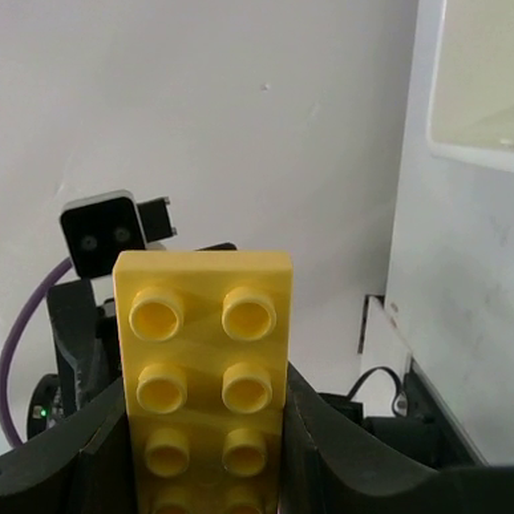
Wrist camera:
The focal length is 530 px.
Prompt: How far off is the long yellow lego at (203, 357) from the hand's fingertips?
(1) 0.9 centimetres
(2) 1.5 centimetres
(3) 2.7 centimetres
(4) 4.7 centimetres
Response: 4

